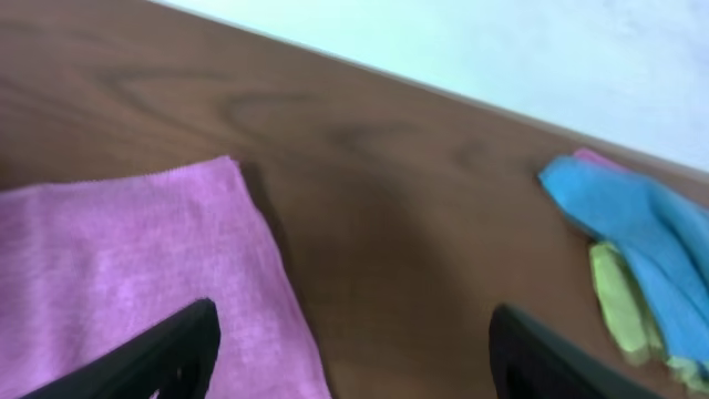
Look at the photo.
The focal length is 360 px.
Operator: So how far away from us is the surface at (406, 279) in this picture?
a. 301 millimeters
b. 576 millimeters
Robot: a
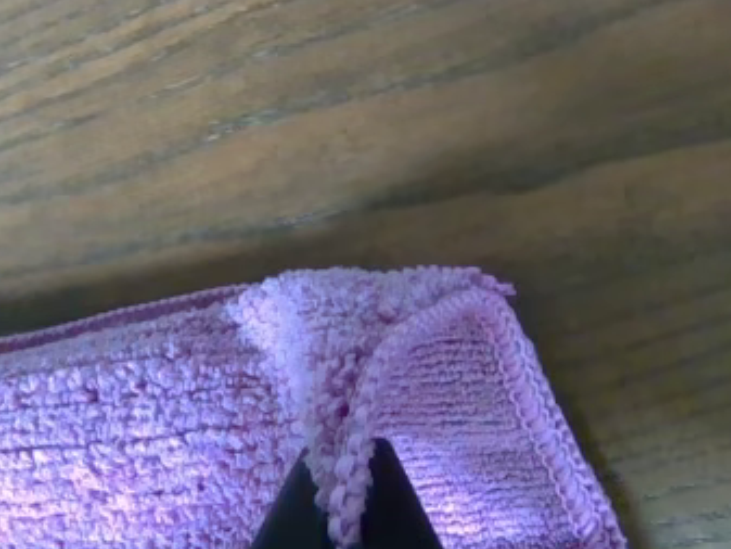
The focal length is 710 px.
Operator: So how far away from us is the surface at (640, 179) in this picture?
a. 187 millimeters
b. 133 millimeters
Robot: b
